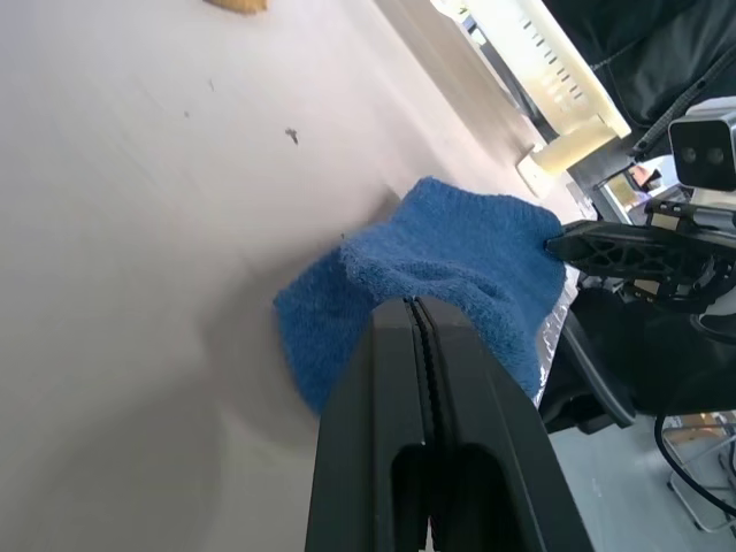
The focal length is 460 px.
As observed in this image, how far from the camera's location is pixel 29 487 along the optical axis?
80mm

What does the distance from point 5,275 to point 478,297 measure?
112mm

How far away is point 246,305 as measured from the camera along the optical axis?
134 millimetres

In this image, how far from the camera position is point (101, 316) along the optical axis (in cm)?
10.3

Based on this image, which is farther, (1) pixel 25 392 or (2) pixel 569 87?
(2) pixel 569 87

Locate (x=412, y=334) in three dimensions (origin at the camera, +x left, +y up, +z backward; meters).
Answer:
(-0.007, -0.009, -0.077)

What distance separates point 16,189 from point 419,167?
0.701 feet

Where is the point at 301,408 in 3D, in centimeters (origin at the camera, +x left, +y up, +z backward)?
(1.9, -3.7, -12.9)

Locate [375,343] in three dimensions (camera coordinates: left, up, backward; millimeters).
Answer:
(-1, -10, -74)

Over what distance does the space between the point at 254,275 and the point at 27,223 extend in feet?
0.195

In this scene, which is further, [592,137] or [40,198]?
[592,137]

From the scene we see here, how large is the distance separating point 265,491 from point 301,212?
102mm

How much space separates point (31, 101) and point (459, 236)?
0.553 ft

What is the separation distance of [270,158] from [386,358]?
0.426ft

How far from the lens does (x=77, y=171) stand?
11.7cm

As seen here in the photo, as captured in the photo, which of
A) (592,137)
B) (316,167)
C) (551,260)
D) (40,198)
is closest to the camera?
(40,198)

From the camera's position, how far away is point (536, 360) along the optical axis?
0.435 feet

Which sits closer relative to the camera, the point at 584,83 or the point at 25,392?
the point at 25,392

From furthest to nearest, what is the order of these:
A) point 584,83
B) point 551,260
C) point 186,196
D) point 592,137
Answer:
point 592,137
point 584,83
point 551,260
point 186,196

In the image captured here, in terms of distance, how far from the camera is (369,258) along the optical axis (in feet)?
0.453

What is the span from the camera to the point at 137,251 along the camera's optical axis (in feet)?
0.386

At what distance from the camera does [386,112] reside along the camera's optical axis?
0.939 feet

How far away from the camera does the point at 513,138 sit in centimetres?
51.2
